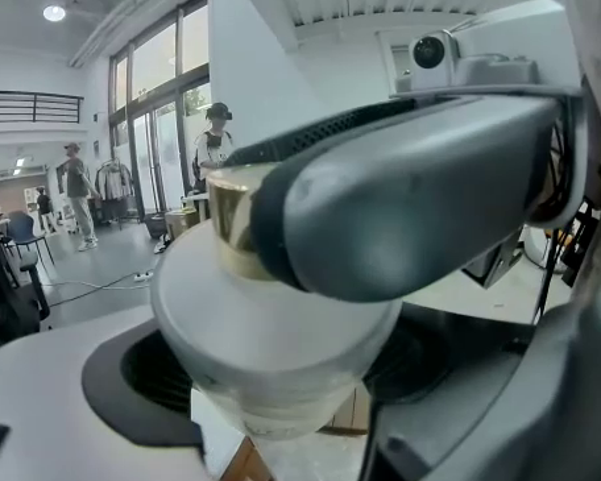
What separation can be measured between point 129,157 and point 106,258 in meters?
2.751

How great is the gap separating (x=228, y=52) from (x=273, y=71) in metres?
0.812

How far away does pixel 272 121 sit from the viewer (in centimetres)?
214.8

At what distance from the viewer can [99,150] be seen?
118.89 inches

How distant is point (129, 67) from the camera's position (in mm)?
2376

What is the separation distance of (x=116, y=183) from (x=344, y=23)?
4861mm

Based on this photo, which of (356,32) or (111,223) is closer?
(356,32)

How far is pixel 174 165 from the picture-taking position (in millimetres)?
3042

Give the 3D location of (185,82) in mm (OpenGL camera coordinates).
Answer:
(-1929, 2635, -2350)

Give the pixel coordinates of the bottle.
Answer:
(265, 318)

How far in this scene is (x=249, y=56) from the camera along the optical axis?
1843mm

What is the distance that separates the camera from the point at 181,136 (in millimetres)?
2783

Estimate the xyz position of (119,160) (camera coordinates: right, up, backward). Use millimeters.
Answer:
(-3917, 1596, -3034)

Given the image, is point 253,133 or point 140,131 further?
point 140,131

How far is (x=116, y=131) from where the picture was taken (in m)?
3.041

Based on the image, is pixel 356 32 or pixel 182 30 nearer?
pixel 356 32

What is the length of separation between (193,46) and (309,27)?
7.292 ft

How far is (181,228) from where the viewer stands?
2157mm
